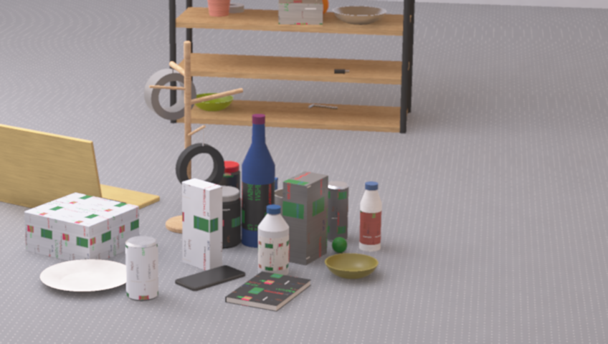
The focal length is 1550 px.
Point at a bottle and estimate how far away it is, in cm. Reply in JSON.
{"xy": [273, 242], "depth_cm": 331.8}
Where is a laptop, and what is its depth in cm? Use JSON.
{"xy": [54, 170], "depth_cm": 368.3}
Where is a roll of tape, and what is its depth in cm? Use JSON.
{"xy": [193, 152], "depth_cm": 351.4}
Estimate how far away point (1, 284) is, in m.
3.27
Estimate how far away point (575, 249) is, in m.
3.55
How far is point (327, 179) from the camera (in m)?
3.44
